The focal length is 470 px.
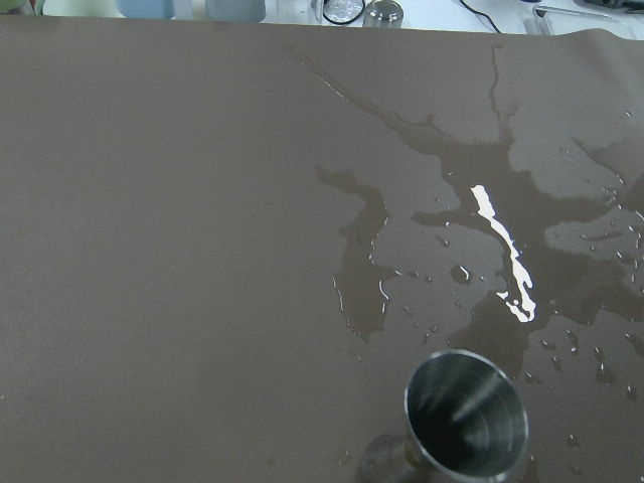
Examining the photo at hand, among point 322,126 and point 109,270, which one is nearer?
point 109,270

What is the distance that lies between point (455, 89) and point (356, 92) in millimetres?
106

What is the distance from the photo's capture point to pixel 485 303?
339 mm

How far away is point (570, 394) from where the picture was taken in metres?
0.304

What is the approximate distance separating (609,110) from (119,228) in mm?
492

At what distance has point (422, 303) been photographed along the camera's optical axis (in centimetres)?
33.4

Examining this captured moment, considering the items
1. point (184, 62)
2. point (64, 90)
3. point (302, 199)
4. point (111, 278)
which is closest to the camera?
point (111, 278)

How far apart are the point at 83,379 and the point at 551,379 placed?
0.298 metres

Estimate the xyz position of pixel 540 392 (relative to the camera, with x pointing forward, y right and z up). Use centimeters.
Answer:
(30.3, 14.2, -9.7)

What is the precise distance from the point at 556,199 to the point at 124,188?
36.2 cm

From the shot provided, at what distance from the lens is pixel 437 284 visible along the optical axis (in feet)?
1.131

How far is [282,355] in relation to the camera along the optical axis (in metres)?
0.302

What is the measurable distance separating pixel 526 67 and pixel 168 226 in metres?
0.427

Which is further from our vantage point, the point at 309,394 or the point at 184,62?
the point at 184,62

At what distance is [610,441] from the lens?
0.290 m

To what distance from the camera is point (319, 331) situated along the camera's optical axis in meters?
0.314

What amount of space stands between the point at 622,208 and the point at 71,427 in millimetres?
450

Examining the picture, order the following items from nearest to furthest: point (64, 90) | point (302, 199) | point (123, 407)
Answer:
1. point (123, 407)
2. point (302, 199)
3. point (64, 90)

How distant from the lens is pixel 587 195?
0.414 metres

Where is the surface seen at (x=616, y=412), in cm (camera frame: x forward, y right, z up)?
(30.1, 19.0, -10.8)

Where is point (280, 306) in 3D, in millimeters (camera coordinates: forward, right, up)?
(322, -29, -43)

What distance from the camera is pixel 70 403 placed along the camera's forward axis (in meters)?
0.273

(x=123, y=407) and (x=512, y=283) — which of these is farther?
(x=512, y=283)
